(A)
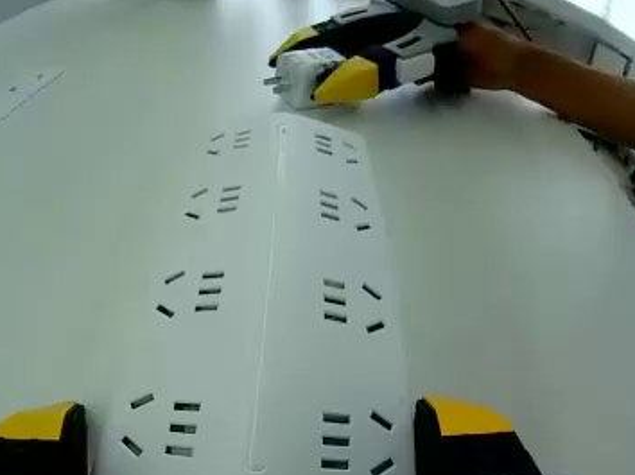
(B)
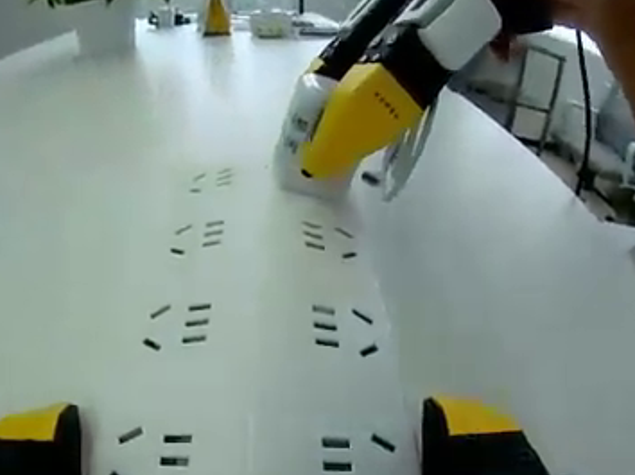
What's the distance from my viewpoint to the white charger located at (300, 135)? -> ~0.153 m
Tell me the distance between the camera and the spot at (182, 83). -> ~0.426 m
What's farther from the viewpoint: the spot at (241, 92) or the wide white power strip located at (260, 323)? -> The spot at (241, 92)
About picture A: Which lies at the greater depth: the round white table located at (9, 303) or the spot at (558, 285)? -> The spot at (558, 285)
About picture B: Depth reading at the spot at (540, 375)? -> ~0.140 m
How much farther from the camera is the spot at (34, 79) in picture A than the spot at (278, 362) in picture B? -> 0.199 m
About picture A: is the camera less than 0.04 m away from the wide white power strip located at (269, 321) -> No
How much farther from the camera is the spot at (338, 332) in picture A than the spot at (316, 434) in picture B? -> 0.022 m
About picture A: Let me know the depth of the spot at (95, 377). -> ~0.114 m
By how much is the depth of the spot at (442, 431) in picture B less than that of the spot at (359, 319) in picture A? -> 0.026 m
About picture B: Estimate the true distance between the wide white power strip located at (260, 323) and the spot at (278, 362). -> ~0.014 m
